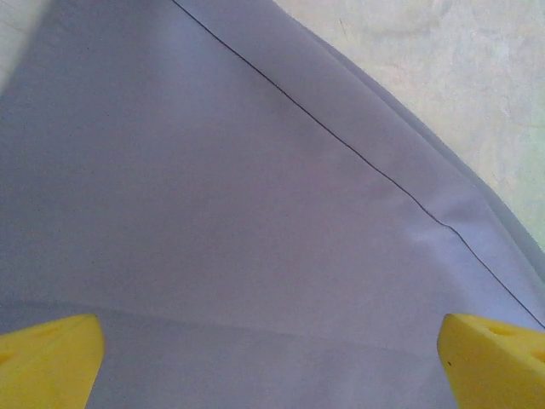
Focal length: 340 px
Between point (329, 150) and point (467, 163), what's closest to the camera? -> Point (329, 150).
Camera distance of point (86, 70)? -> 12.2 cm.
Taking 10 cm as the threshold, is point (427, 30) beyond it from the camera? -> Yes.
Of the two, point (273, 57) and point (60, 114), which is closest to the camera? -> Point (60, 114).
In this picture, how far from the camera is point (32, 317)? -> 13.2 cm.
